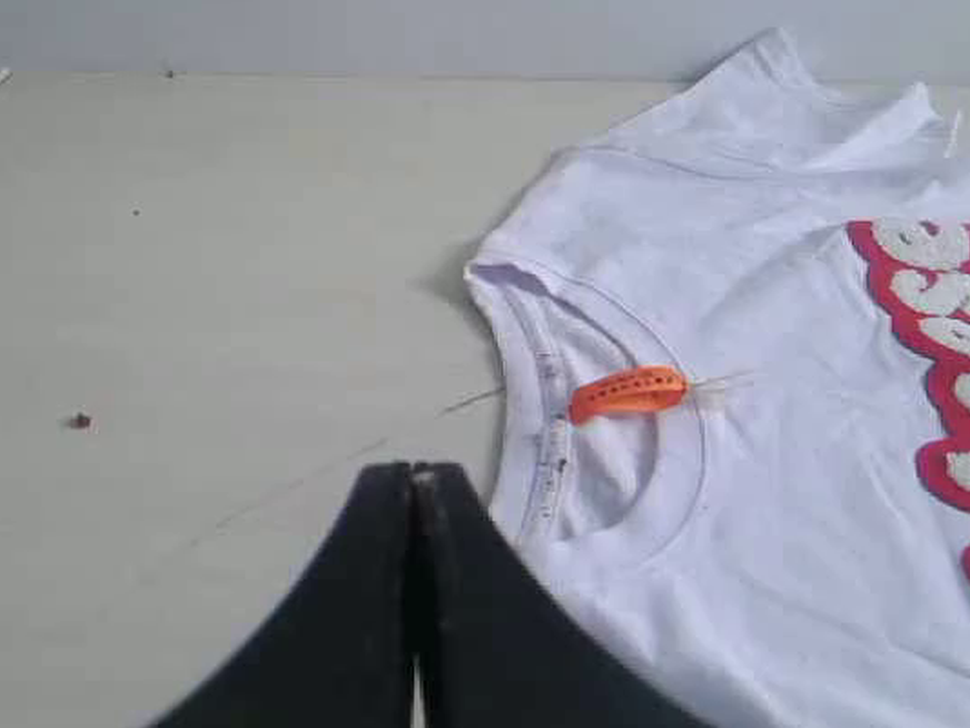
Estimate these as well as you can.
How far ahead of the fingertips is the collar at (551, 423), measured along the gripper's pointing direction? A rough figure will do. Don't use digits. nine inches
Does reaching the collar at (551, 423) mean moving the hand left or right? right
